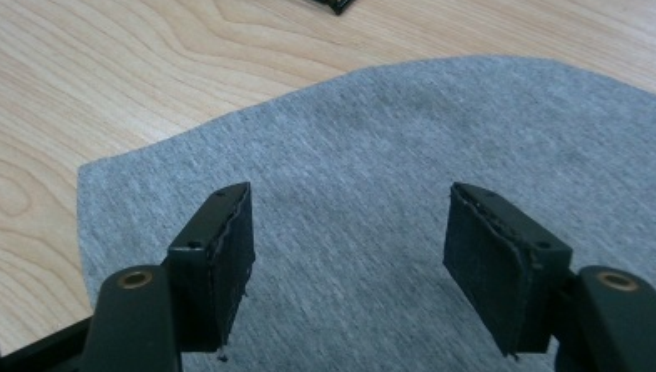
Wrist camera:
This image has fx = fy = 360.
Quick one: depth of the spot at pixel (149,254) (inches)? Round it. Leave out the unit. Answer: 5
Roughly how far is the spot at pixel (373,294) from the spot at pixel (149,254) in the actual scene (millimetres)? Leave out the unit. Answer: 74
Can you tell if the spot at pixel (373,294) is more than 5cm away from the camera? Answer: yes
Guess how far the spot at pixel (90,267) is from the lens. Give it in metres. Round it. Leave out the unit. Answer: 0.11
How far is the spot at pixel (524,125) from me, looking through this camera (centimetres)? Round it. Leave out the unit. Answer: 14
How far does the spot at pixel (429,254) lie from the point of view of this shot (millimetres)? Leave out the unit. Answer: 122
